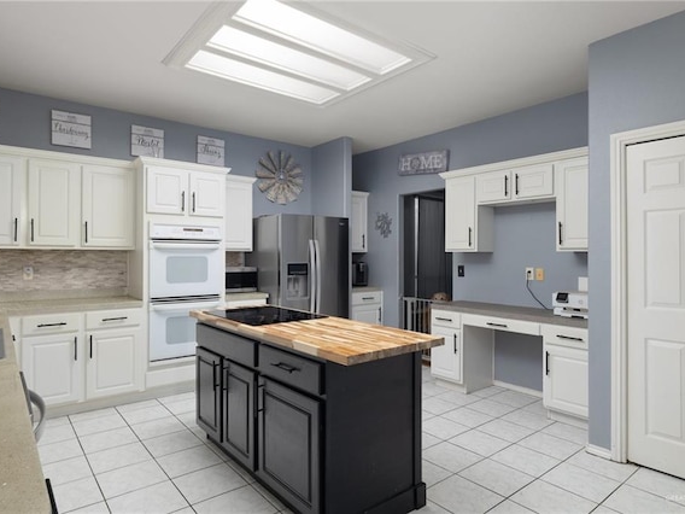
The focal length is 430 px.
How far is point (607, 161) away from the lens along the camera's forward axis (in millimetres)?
2850

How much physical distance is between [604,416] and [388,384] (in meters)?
1.72

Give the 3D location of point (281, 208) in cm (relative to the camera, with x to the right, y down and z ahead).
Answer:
(-78, -63, 559)

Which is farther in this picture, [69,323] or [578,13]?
[69,323]

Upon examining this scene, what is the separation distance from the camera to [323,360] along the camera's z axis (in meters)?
1.98

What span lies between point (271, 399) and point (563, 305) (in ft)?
8.35

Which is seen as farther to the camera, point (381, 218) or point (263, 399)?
point (381, 218)

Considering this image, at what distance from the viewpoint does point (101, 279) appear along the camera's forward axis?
171 inches

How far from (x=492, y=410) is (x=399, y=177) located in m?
3.01

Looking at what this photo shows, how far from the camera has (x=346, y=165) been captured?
5.34 m

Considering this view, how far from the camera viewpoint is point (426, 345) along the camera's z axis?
2.15 meters

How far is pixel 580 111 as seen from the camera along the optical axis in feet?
12.6

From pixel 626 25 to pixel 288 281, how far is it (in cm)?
360

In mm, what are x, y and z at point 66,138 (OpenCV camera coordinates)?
(-2600, -1121, 4119)

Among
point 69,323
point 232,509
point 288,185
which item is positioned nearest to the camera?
point 232,509

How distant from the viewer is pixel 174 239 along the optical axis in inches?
164

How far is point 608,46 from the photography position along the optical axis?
9.37 feet

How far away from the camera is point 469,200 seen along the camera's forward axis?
4.35 meters

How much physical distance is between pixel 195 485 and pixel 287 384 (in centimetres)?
95

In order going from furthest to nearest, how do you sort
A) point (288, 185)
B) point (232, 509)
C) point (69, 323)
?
point (288, 185)
point (69, 323)
point (232, 509)

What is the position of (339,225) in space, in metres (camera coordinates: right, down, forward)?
(-0.03, -0.38, 5.12)

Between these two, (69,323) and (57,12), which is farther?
(69,323)

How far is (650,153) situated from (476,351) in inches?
93.3
